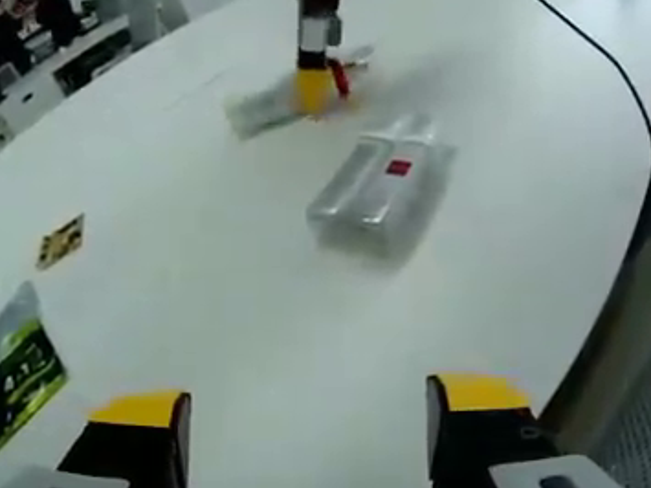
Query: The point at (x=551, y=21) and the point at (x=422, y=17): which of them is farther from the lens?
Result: The point at (x=422, y=17).
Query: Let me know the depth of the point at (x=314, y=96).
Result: Approx. 34.5cm.
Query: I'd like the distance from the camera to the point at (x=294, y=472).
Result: Approx. 16.5cm.
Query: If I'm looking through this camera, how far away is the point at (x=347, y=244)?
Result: Approx. 25.4cm.
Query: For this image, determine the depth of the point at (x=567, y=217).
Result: Approx. 21.8cm.
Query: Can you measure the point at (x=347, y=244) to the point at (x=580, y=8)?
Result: Approx. 56.6cm.
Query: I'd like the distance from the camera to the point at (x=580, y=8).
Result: Approx. 43.3cm.
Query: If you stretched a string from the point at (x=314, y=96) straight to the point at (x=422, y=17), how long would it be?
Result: Approx. 30.8cm.
